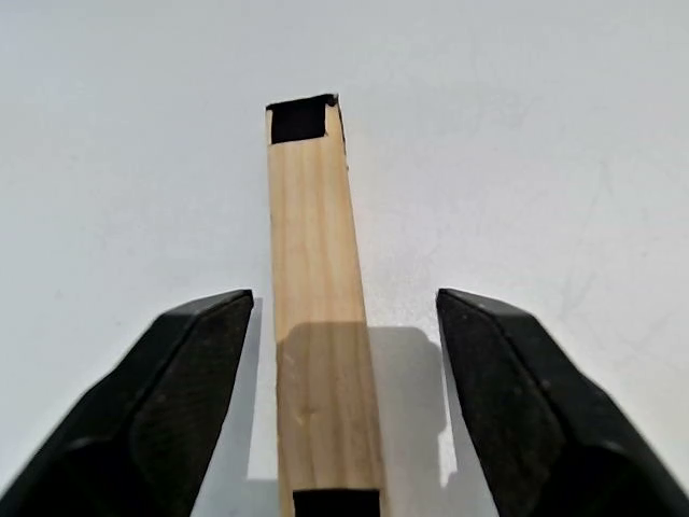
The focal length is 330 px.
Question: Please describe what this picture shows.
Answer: A light-coloured bar with black patches at both visible ends lies on a pale surface between two black gripper fingers.

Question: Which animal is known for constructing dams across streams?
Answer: The beaver

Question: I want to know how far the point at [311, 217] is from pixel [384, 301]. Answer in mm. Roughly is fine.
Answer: ~38 mm.

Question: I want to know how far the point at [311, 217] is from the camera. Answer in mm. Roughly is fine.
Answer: ~103 mm.

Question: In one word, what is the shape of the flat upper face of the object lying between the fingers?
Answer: Rectangular

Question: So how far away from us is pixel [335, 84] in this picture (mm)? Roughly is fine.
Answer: ~140 mm.

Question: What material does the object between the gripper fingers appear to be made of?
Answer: It appears to be made of wood.

